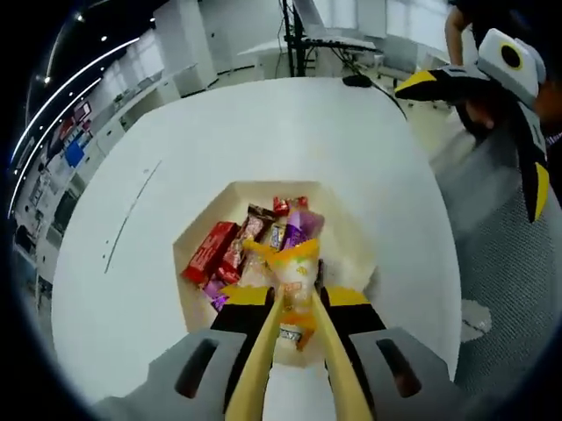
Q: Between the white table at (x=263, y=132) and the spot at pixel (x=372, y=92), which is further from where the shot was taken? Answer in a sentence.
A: The spot at pixel (x=372, y=92) is more distant.
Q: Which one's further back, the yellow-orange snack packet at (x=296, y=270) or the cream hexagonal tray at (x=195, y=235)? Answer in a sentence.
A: The farther one is the cream hexagonal tray.
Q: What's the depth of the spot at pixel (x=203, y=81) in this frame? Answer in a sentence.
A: The spot at pixel (x=203, y=81) sits about 116.7 inches away.
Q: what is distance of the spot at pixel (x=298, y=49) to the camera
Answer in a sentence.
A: I'd estimate 23.7 inches.
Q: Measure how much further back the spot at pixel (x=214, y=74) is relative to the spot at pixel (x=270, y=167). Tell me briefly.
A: About 115.8 inches.
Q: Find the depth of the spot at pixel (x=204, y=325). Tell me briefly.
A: 6.0 inches from the camera.
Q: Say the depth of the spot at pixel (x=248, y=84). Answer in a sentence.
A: It's 22.4 inches away.
